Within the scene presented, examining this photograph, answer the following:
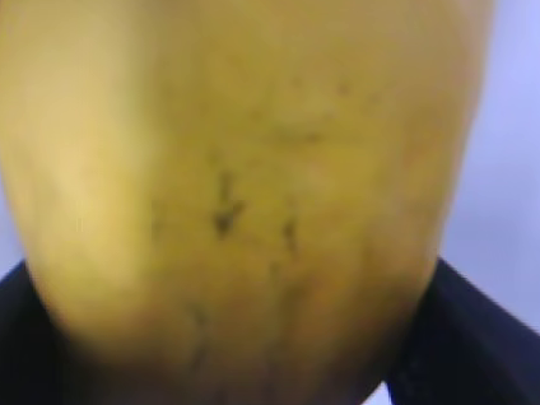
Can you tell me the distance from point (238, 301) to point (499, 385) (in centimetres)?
3.2

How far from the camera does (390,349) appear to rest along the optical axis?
9.3cm

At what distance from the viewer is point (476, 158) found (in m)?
0.14

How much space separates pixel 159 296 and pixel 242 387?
0.02 meters

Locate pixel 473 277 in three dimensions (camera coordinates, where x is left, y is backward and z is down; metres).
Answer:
(-0.049, -0.156, 0.018)

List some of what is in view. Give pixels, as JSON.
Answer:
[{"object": "mango", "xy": [241, 166]}]

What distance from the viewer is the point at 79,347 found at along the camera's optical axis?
0.267ft

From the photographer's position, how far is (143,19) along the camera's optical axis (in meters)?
0.06

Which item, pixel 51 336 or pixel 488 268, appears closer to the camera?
pixel 51 336

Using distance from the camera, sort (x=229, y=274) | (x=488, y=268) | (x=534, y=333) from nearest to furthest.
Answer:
(x=229, y=274) < (x=534, y=333) < (x=488, y=268)

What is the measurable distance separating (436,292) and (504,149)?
0.05 m

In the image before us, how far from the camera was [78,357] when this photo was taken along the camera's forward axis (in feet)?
0.28

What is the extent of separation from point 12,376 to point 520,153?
10.6cm

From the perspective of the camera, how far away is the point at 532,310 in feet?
0.55

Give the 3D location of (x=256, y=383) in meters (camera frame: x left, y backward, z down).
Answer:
(0.002, -0.079, 0.022)

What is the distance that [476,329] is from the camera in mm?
89

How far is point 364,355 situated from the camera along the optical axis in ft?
0.28

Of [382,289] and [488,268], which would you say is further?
[488,268]
